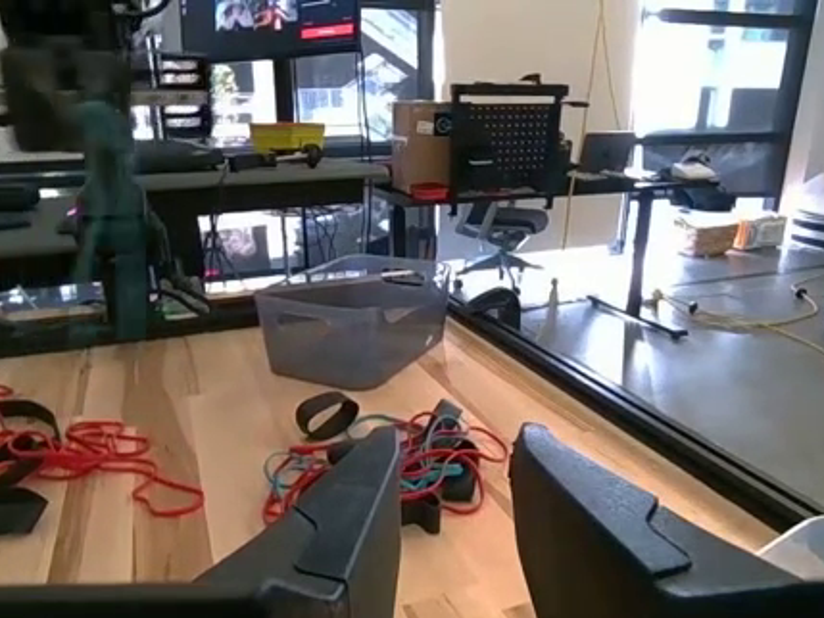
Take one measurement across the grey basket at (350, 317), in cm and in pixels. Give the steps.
Actual size ≈ 19.1 cm
Edge pixels: (260, 322), (442, 322)
Size in the image = 442 − 260 = 182 px
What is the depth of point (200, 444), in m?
0.481
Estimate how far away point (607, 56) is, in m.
3.808
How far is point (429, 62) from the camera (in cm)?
351.1
